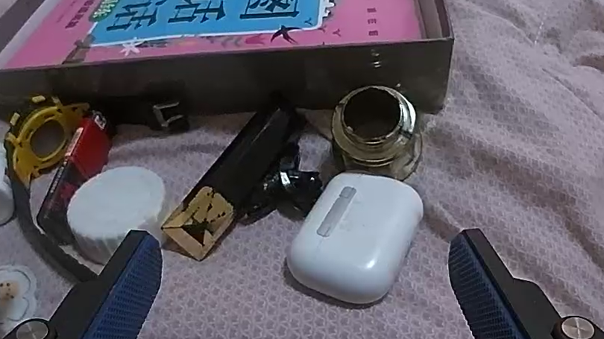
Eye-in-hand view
Operator: The white rounded earbud case width, in millimetres? Just the number.
Robot: 42
